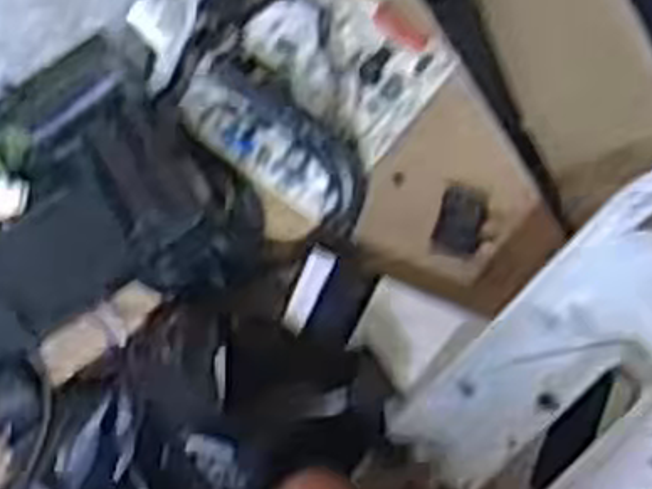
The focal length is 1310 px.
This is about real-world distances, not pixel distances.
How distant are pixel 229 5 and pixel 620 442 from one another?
31.2 cm

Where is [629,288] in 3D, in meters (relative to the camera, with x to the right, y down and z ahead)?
(0.129, 0.018, 0.566)

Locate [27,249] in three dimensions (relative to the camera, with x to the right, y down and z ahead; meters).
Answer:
(-0.137, 0.002, 0.598)

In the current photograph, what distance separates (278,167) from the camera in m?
0.688

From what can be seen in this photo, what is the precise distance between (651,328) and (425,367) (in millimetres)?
109

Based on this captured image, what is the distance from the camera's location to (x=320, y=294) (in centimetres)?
63.5

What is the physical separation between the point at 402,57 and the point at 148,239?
19.7 centimetres

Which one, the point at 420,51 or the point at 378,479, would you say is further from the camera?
the point at 420,51

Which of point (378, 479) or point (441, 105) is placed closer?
point (378, 479)

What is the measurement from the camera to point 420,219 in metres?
0.683

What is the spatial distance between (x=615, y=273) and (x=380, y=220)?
0.500 feet

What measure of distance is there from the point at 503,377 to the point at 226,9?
25.8cm

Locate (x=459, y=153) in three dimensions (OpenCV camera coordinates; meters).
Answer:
(0.070, -0.048, 0.695)

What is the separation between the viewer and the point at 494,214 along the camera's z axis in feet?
2.253

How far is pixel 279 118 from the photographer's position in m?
0.691

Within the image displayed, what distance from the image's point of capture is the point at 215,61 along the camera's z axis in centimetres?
69.2

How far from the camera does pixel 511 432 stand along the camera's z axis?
0.585 metres

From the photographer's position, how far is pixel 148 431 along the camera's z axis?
60.4 centimetres

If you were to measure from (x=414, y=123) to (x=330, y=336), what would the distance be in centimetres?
14.0

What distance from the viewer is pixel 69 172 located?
59.9 centimetres
